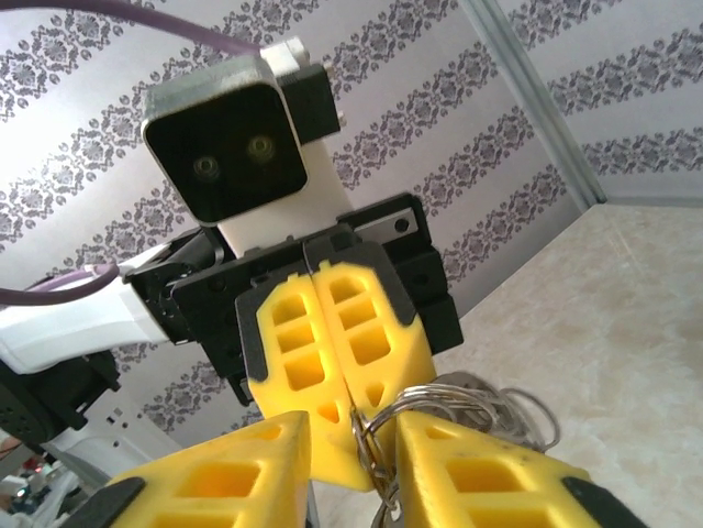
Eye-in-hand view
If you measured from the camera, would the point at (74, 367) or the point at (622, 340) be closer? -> point at (74, 367)
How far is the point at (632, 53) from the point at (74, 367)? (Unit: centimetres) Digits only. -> 78.2
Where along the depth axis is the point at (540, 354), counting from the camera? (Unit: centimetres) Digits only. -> 58.8
